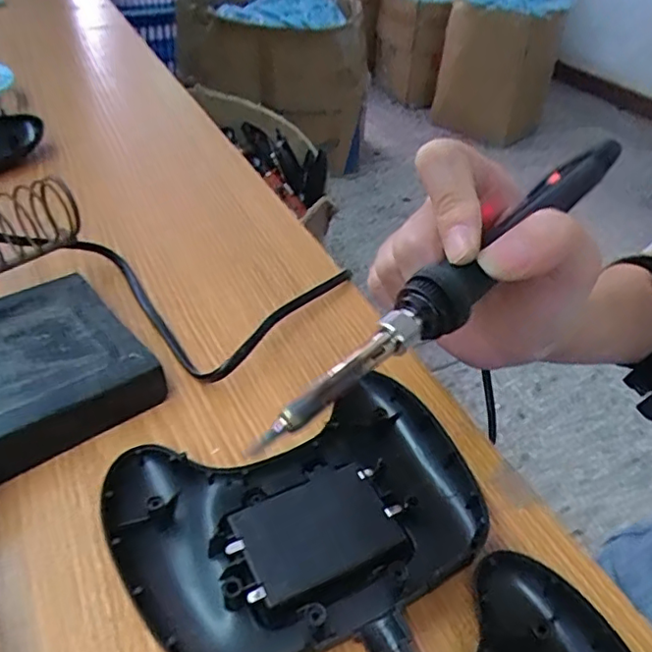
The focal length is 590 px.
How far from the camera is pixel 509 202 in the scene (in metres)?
0.225

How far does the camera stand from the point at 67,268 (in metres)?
0.326

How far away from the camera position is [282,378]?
266mm

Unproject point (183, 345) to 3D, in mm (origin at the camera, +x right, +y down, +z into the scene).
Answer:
(-69, 9, 283)

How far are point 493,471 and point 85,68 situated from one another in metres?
0.546

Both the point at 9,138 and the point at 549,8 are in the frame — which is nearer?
the point at 9,138

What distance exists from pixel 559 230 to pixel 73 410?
0.615 ft

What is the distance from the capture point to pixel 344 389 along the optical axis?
0.572ft

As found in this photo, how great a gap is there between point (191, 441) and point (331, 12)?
234.2cm

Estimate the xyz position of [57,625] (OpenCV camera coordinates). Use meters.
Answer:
(-0.083, 0.092, 0.181)

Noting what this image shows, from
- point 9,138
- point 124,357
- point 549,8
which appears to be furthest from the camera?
point 549,8

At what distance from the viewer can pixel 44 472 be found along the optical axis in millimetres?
221

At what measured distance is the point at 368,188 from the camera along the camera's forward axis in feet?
6.947

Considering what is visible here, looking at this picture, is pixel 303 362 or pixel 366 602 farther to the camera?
pixel 303 362

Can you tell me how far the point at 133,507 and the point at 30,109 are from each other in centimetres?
52.5

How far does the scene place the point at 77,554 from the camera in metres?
0.198

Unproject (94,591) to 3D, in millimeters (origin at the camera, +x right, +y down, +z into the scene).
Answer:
(-74, 85, 189)

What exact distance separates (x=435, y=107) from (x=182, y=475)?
2528 millimetres

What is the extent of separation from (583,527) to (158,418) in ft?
3.463

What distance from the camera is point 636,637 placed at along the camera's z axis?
7.49 inches

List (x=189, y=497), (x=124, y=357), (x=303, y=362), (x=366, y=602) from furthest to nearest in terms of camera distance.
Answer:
(x=303, y=362), (x=124, y=357), (x=189, y=497), (x=366, y=602)

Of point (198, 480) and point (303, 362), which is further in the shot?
point (303, 362)

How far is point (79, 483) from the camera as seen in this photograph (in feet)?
0.715
